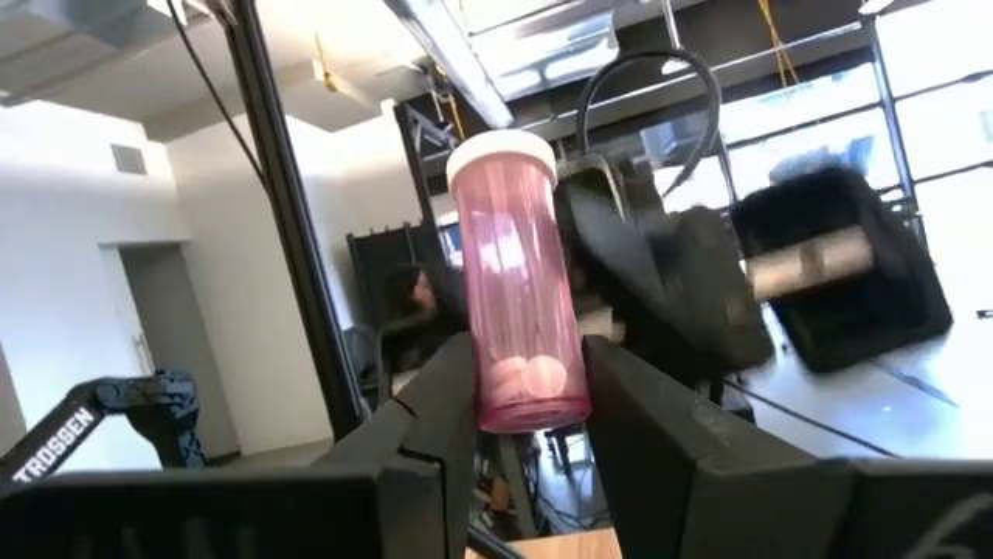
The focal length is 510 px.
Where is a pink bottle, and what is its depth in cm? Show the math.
Location: (501, 165)
Edges: (467, 286), (566, 274)
Size in pixels = sqrt((566 - 467)**2 + (286 - 274)**2) = 100 px
Actual size ~ 2.1 cm
Distance from the camera = focal length * actual size / size in pixels = 510 * 2.1 / 100 = 10.7 cm
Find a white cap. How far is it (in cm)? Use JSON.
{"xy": [522, 142], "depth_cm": 11.0}
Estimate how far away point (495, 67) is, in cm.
370.5
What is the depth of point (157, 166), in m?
3.77
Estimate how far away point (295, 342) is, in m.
3.77
